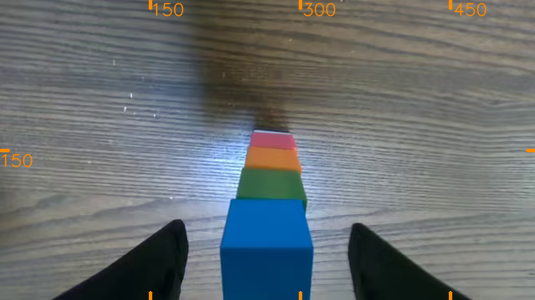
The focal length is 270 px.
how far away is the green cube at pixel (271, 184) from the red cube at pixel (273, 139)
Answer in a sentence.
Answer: I'd say 2.0 inches.
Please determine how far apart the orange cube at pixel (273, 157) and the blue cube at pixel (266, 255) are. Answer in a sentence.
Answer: They're about 2.5 inches apart.
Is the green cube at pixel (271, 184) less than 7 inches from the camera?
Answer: yes
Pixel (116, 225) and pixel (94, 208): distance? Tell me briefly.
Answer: 0.8 inches or so.
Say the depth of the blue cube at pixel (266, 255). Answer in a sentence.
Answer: It's 2.9 inches away.
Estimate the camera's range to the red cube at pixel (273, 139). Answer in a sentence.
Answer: It's 6.2 inches away.
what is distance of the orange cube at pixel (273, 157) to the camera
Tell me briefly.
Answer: Close to 5.2 inches.
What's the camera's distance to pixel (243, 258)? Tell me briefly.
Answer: Around 3.0 inches.
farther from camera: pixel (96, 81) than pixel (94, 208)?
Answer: no
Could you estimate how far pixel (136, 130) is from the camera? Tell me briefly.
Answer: 7.6 inches.
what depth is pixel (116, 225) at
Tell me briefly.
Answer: About 8.6 inches from the camera.
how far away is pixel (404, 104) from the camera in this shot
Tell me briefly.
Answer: 7.5 inches from the camera.
